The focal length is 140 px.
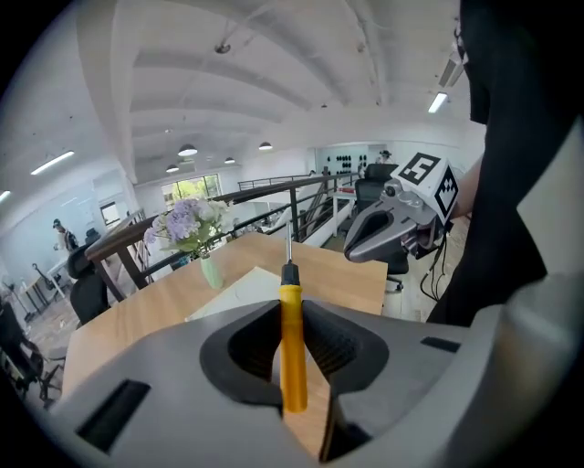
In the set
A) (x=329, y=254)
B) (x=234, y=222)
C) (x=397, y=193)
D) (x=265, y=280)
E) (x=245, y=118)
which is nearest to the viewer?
(x=397, y=193)

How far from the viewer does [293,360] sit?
0.092 m

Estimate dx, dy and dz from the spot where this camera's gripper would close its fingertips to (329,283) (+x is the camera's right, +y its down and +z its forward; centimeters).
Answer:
(12.0, 10.7, 31.7)

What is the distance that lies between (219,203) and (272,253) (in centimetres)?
32.7

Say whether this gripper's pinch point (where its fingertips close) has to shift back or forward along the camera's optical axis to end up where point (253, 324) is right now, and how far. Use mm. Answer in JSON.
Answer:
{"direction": "back", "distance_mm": 36}

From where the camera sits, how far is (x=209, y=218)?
0.360 m

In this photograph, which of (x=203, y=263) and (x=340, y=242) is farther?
(x=340, y=242)

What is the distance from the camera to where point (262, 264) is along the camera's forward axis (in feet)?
1.839

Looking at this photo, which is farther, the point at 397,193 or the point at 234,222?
the point at 234,222

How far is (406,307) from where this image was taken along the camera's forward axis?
972mm

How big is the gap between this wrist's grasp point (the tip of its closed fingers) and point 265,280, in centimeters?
28.0

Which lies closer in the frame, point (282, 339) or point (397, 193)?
point (282, 339)

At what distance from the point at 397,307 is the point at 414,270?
68.6 centimetres

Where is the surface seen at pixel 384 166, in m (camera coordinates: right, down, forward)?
(0.862, -0.625, 1.045)

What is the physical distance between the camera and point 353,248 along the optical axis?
191 mm

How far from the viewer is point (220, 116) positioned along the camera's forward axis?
326.9 centimetres

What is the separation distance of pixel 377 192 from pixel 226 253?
1.302 meters

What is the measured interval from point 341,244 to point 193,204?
2.137m

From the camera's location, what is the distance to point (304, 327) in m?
0.101

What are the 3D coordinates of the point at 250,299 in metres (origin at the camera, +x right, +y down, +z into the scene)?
(-0.099, 0.160, 0.316)

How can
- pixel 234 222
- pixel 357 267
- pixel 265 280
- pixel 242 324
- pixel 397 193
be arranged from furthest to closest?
pixel 357 267 → pixel 234 222 → pixel 265 280 → pixel 397 193 → pixel 242 324

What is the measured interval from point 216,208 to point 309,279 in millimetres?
379

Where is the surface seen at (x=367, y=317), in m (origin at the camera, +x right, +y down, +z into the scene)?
(0.046, 0.050, 0.069)

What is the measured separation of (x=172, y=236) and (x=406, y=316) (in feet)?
5.351

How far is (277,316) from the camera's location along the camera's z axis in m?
0.100

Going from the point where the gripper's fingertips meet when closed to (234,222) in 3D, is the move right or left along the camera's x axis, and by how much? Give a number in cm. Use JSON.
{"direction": "left", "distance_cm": 18.7}

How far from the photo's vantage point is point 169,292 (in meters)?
0.420
